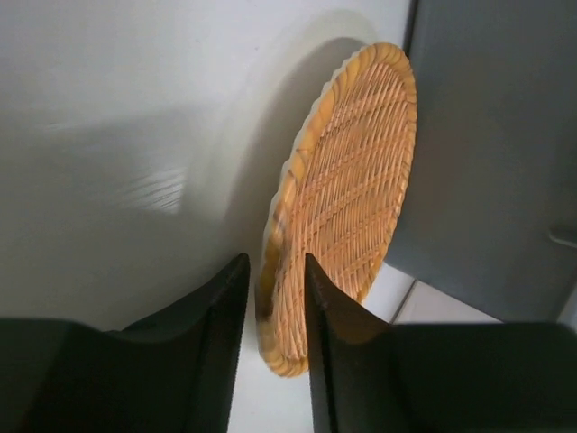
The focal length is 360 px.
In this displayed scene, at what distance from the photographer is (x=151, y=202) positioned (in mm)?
101

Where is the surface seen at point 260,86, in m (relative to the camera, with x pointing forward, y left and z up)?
(0.126, 0.010, 0.048)

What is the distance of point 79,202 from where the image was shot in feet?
0.27

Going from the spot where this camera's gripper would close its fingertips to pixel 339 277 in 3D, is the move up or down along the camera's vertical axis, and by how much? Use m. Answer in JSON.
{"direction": "down", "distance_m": 0.020}

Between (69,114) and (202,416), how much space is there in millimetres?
71

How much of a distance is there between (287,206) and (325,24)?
8.7 cm

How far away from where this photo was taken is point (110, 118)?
0.08 meters

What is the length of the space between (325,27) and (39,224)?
13.1 centimetres

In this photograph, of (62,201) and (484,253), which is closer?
(62,201)

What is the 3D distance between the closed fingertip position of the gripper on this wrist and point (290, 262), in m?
0.01

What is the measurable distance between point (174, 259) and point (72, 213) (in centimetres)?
3.9

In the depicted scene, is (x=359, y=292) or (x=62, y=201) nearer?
(x=62, y=201)

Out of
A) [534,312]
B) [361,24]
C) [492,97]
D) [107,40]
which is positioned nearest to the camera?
[107,40]

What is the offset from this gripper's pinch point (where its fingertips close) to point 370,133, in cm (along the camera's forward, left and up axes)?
(5.1, -5.3, 6.6)

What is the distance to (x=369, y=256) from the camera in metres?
0.26

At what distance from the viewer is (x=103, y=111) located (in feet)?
0.27

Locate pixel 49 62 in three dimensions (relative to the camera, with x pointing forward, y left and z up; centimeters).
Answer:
(7.0, 4.8, 3.1)

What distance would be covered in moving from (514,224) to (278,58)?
19.4 centimetres

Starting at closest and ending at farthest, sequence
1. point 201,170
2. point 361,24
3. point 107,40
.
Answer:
point 107,40
point 201,170
point 361,24

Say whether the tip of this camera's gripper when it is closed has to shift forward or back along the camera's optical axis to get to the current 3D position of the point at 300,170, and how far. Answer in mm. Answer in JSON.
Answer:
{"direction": "back", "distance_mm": 30}

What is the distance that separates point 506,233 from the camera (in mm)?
237

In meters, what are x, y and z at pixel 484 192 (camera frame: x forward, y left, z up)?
(0.237, -0.132, 0.018)

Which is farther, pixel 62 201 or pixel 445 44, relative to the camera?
pixel 445 44

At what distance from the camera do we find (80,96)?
0.08 meters

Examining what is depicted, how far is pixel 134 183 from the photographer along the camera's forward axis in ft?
0.31

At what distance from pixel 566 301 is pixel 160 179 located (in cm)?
25.2

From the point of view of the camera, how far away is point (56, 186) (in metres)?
0.08
